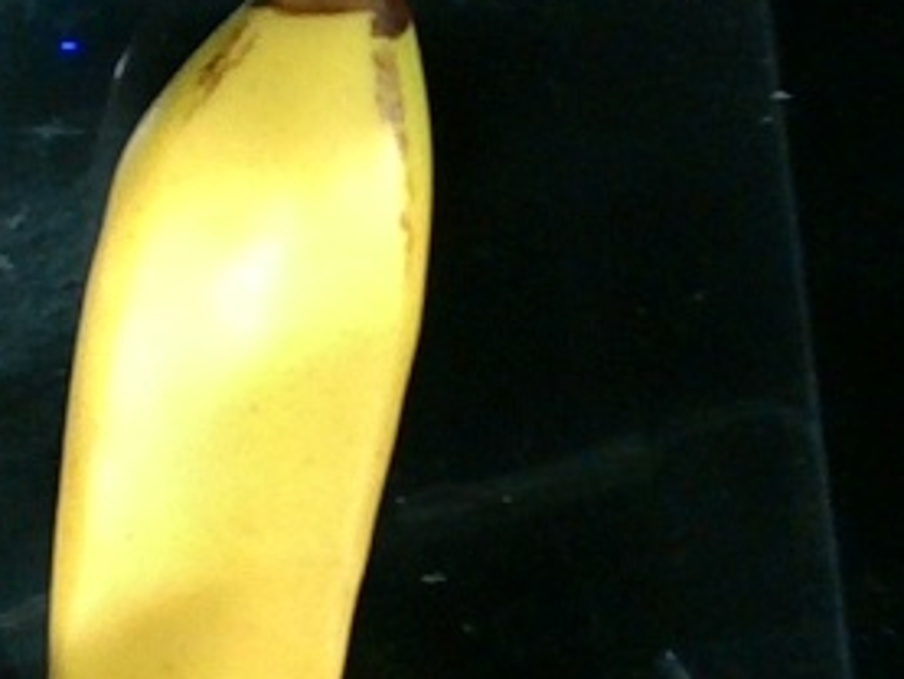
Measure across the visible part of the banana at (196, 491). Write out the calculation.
True span ≈ 3.2 cm
Edges: (64, 471), (373, 519)
Apparent span = √((373 − 64)² + (519 − 471)²) = 313 px
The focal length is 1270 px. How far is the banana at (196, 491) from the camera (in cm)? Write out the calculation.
Distance from the camera = focal length × true span / apparent span = 1270 × 3.2 / 313 = 13.0 cm
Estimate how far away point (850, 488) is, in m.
0.202
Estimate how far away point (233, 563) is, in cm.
12.9
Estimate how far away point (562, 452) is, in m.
0.199
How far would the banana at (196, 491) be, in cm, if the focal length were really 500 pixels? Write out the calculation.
Distance from the camera = focal length × true span / apparent span = 500 × 3.2 / 313 = 5.1 cm
